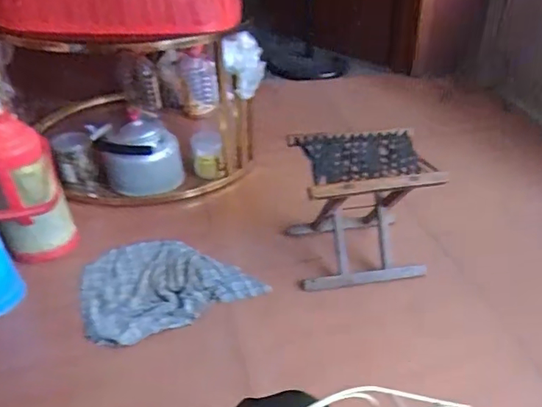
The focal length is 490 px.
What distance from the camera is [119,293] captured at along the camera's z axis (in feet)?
3.856

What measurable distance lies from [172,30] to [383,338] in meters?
0.838

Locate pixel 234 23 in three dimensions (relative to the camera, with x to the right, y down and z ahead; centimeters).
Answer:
(-7.4, -42.1, 126.5)

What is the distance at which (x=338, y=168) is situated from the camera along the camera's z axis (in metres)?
1.120

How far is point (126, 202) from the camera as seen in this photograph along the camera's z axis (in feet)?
4.788

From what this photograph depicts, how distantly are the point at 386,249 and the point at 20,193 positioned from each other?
0.895m

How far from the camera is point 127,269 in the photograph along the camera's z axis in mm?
1234

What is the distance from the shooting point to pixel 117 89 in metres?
1.862

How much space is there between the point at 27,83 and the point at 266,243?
110.2 cm

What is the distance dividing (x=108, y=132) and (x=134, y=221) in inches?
9.63

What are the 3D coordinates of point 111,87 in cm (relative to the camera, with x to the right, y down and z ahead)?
(-52.9, -38.4, 186.5)

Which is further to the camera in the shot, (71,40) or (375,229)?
(375,229)

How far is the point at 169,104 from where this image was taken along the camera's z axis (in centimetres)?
193.0

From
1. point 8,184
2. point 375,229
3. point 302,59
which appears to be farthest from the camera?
point 302,59

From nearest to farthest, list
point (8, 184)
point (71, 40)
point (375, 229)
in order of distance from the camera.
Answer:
point (8, 184) < point (71, 40) < point (375, 229)

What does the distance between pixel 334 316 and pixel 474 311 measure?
1.086ft

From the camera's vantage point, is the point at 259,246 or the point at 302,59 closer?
the point at 259,246

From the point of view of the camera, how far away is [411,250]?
55.73 inches

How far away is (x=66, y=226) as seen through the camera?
133.2 cm

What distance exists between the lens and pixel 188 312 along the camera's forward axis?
111.0cm

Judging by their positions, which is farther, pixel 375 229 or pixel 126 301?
pixel 375 229

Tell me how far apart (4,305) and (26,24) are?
61.9cm

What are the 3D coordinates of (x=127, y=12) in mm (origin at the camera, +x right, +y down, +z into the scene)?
(-304, -413, 1216)
